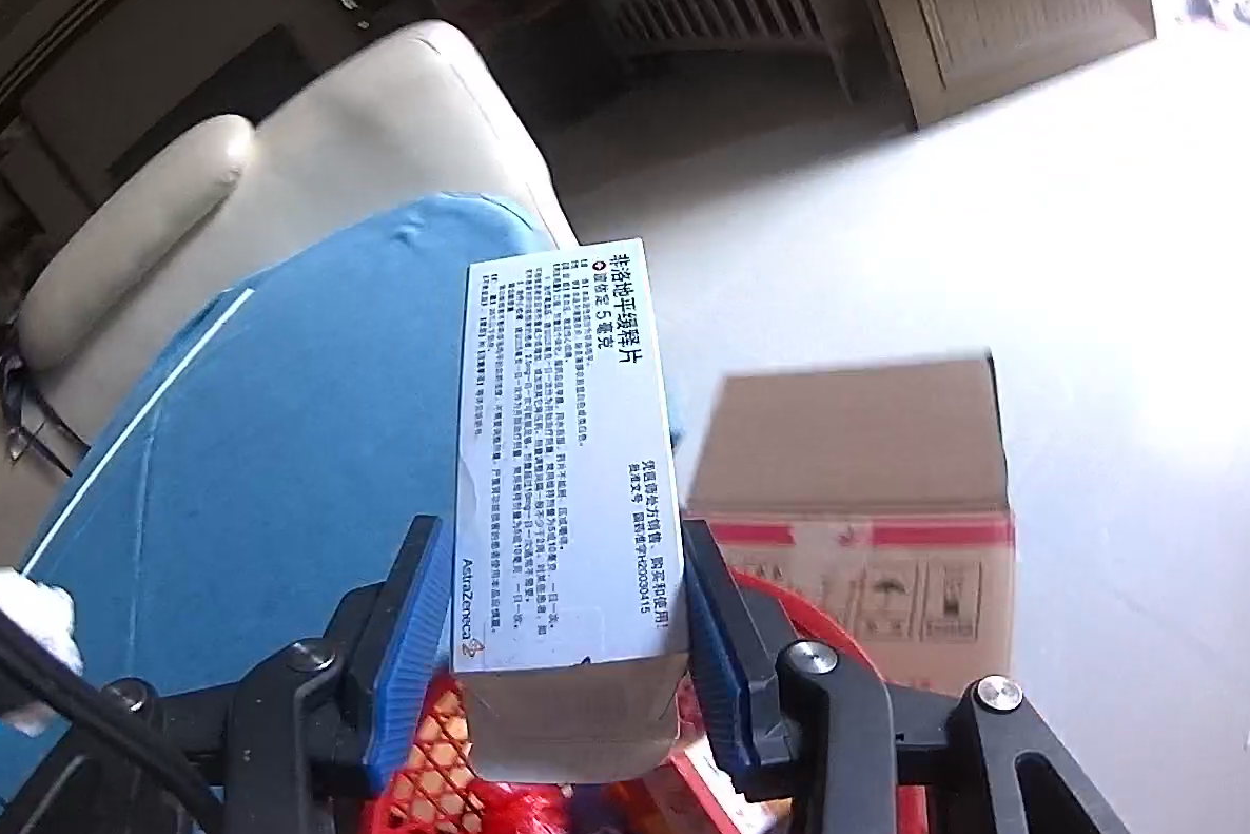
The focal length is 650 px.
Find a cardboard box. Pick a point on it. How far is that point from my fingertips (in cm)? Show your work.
Where the fingertips would meet: at (559, 539), depth ≈ 12.9 cm
Cardboard box: at (568, 647), depth ≈ 10.0 cm
Ahead = object depth - fingertip depth = 10.0 - 12.9 = -2.9 cm
Right of the fingertips ≈ 0.1 cm
Down from the fingertips ≈ 1.1 cm
Straight-line distance = sqrt(ahead^2 + right^2 + down^2) = sqrt((-2.9)^2 + 0.1^2 + 1.1^2) = 3.1 cm
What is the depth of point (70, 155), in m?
3.585
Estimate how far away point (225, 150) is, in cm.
82.9
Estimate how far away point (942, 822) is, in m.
0.057
